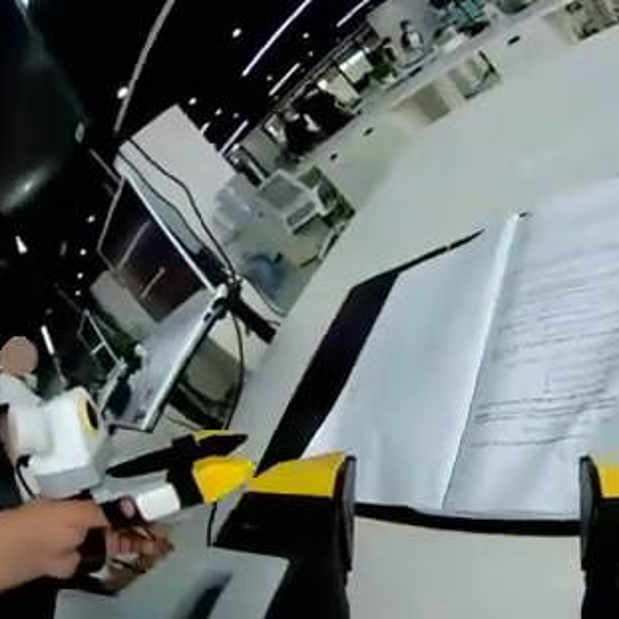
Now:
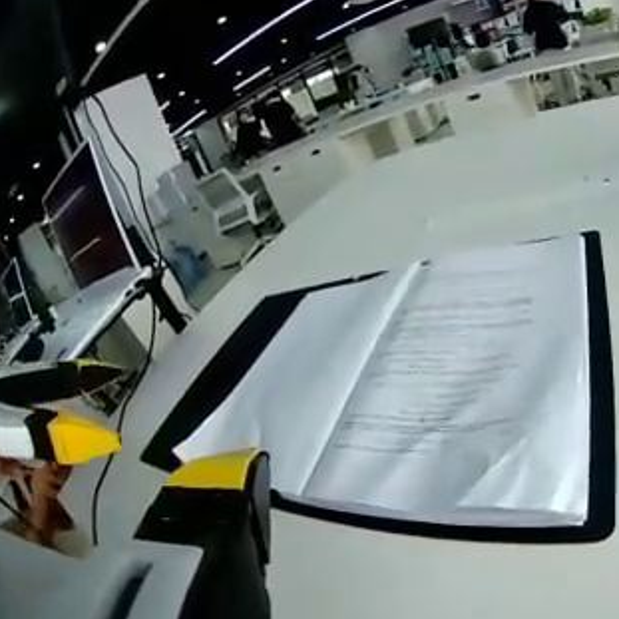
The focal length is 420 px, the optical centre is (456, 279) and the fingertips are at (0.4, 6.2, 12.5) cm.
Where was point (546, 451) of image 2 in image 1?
out of view
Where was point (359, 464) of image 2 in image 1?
[507, 463]
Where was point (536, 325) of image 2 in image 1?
out of view
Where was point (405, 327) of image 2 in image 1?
[521, 291]
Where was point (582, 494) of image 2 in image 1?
out of view
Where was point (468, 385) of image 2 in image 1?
[614, 346]
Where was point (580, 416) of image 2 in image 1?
out of view
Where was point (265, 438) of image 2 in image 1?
[388, 445]
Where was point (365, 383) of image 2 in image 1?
[491, 365]
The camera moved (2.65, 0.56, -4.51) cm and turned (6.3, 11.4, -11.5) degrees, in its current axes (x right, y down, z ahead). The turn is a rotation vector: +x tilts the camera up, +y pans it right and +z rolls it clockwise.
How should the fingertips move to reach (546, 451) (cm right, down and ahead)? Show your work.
Same point in image 1: out of view, so can't triangulate
Depth by eye ~ 21.5 cm
Right of the camera ~ 5.0 cm
Down from the camera ~ 9.5 cm
From the fingertips = (right, down, depth) - fingertips = (5.0, 9.5, 21.5) - (0.4, 6.2, 12.5) = (4.6, 3.3, 9.0) cm
Between the fingers? no
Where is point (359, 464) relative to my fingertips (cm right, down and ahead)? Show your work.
Same point in image 1: (507, 463)
Lens distortion: too large to triangulate
Depth by eye ~ 25.7 cm
Right of the camera ~ -6.5 cm
Down from the camera ~ 12.4 cm
From the fingertips = (right, down, depth) - fingertips = (-6.5, 12.4, 25.7) - (0.4, 6.2, 12.5) = (-6.9, 6.2, 13.2) cm
Between the fingers? no
